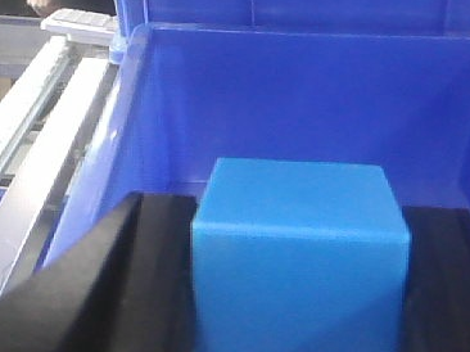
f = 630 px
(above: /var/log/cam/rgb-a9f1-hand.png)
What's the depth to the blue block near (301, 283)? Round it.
11 cm.

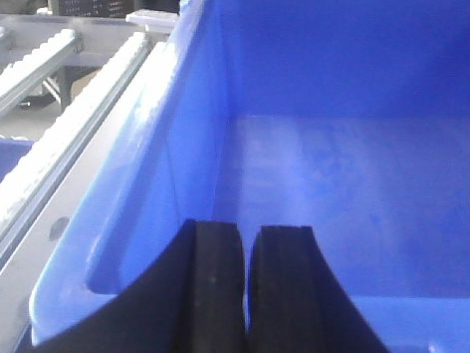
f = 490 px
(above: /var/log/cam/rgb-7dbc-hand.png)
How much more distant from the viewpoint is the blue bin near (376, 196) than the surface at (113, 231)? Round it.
28 cm.

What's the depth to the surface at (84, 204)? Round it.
21 cm.

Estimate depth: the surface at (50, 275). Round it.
17 cm.

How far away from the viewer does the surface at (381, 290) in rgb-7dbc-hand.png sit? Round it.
38 cm.

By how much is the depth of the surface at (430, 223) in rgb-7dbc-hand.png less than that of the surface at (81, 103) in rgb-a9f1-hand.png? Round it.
35 cm.

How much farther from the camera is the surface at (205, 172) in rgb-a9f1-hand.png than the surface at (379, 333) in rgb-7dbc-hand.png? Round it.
50 cm.

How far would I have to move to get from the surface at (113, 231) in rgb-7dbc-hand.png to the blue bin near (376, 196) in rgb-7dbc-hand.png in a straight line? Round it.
33 cm.

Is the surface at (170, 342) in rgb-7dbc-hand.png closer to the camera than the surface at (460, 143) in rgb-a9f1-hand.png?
Yes.

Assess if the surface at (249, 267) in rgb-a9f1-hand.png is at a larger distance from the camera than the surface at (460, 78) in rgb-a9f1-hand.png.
No.

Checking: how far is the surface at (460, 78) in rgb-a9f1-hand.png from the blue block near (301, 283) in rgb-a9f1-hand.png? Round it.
54 cm.

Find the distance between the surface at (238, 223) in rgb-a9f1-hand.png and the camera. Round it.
11 cm.

